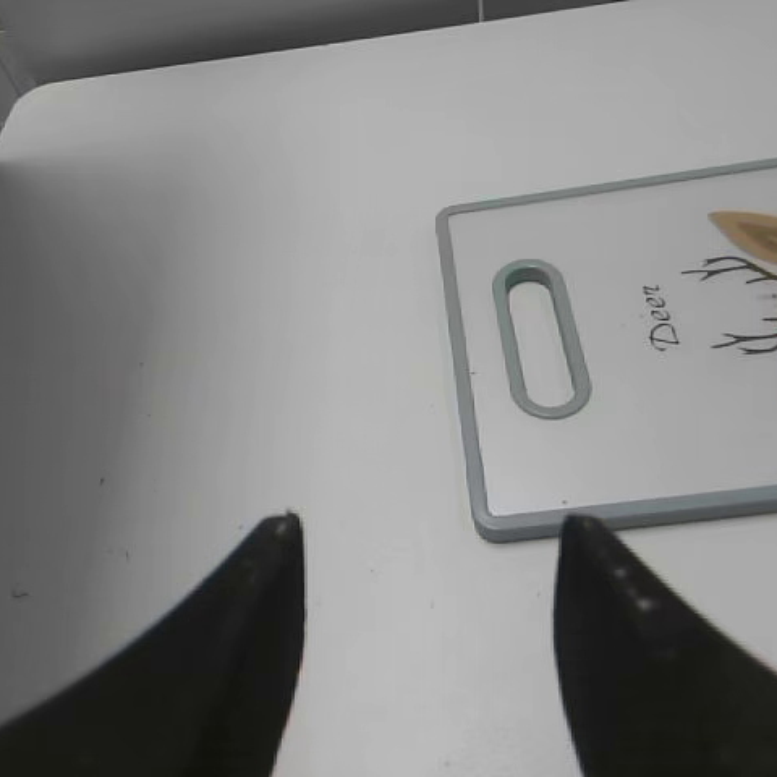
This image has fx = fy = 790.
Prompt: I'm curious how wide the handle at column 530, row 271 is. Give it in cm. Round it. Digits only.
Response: 4

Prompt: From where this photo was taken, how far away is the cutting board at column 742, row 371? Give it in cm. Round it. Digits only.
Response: 39

